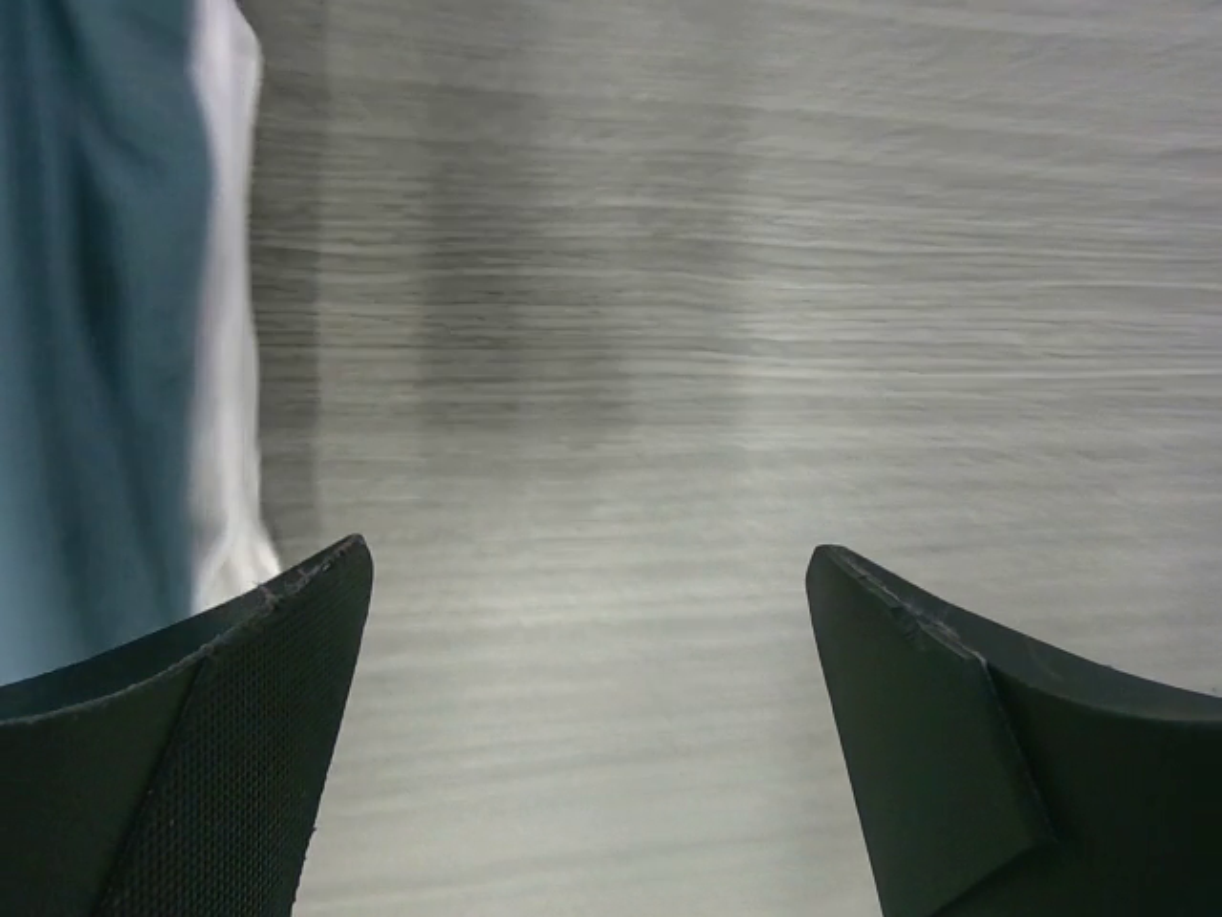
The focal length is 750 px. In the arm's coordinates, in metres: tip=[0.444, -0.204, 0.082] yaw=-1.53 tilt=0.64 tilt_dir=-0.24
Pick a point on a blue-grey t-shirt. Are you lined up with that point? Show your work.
Blue-grey t-shirt: at (86, 287)
Spot straight below the gripper: (554, 472)
Gap right in the image: about -0.106 m
Gap up in the image: about 0.050 m
Image right, in the arm's axes = (cos(yaw), sin(yaw)) = (cos(-1.53), sin(-1.53)) = (0.041, -0.999)
Image up, in the arm's axes = (-sin(yaw), cos(yaw)) = (0.999, 0.041)
Move = gap right * image right + gap up * image up = -0.106 * (0.041, -0.999) + 0.050 * (0.999, 0.041) = (0.046, 0.108) m
Target = tip + move = (0.444, -0.204) + (0.046, 0.108) = (0.490, -0.096) m
Length of the move = sqrt(0.046^2 + 0.108^2) = 0.117 m
Lined up (within 0.02 m)? 0.117 >= 0.02, so no
